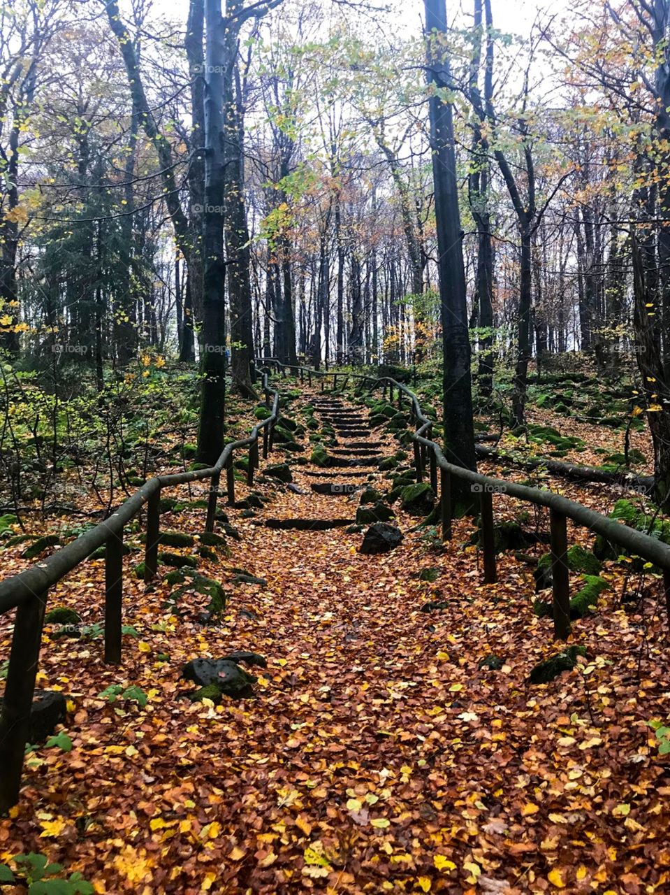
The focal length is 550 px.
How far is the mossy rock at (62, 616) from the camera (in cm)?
418.4
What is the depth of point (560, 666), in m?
3.72
